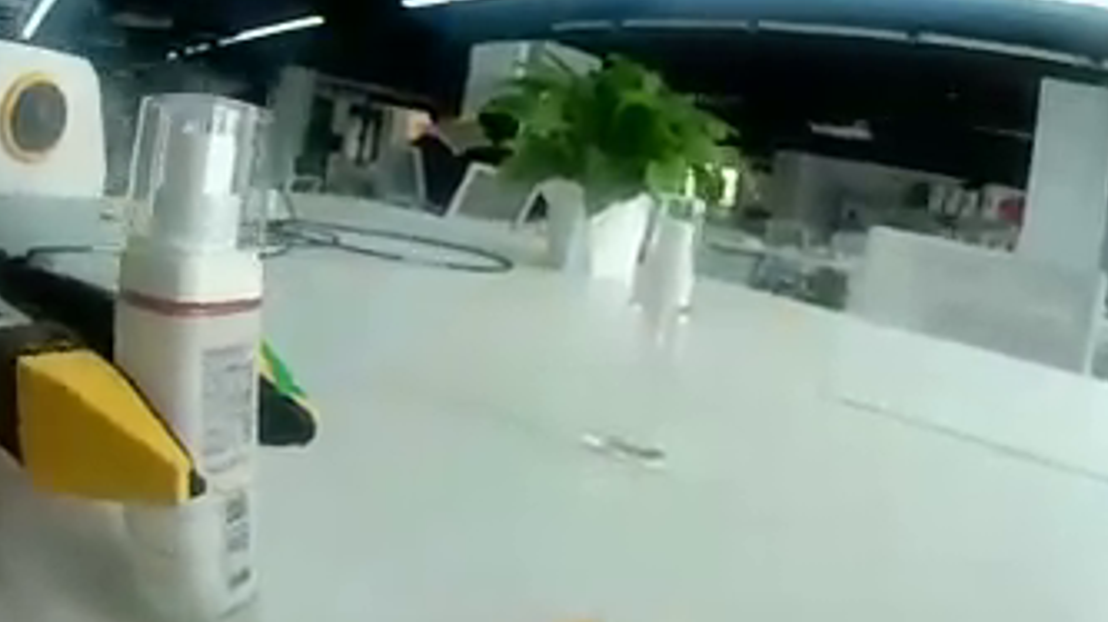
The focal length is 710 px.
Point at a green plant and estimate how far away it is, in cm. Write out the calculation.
Location: (610, 128)
Edge pixels: (514, 133), (730, 133)
Size in pixels = 730 - 514 = 216 px
True size ≈ 30.5 cm
Distance from the camera = focal length · true size / size in pixels = 710 · 30.5 / 216 = 100.3 cm
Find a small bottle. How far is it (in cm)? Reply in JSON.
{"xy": [187, 271], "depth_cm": 11.7}
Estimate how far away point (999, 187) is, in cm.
480.5
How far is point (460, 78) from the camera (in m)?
5.108
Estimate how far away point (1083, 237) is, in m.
4.343
